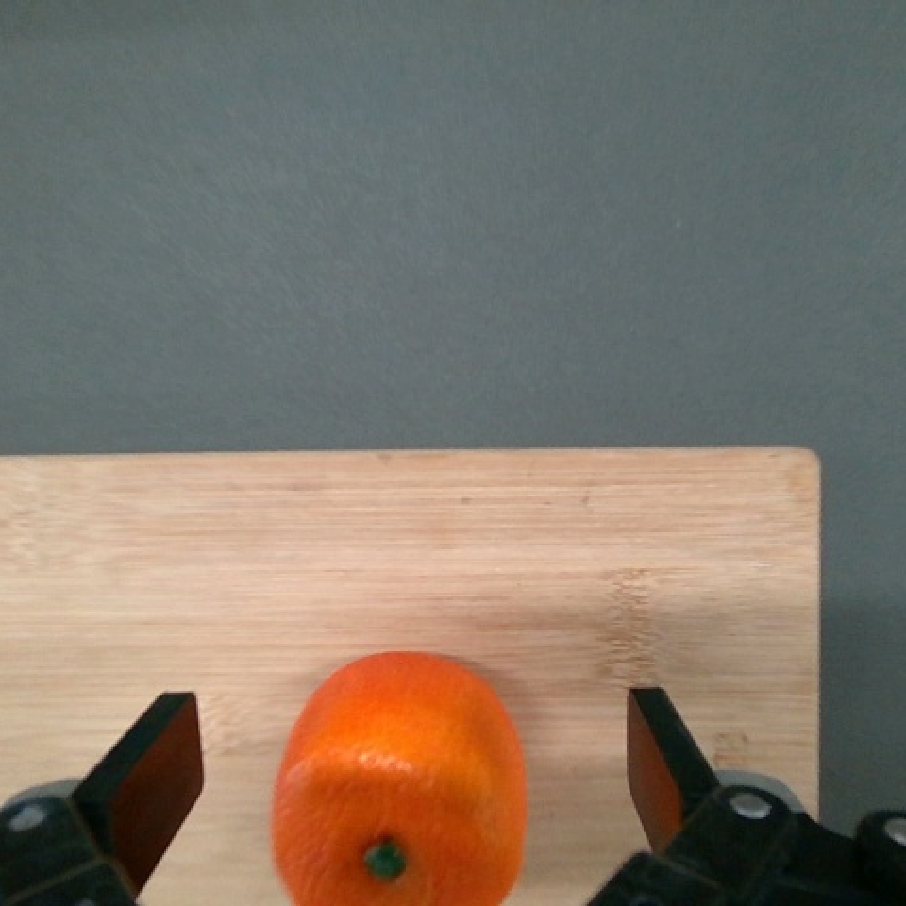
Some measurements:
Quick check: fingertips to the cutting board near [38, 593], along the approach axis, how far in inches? ~2.4 inches
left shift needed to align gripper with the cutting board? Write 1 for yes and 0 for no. 1
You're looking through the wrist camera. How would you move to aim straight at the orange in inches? left by 0.1 inches, then down by 0.6 inches
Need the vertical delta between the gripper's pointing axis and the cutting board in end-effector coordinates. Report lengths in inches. up by 0.6 inches
